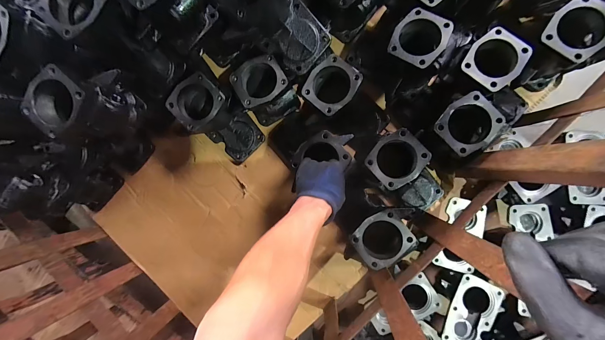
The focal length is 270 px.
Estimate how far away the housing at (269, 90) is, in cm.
58.2
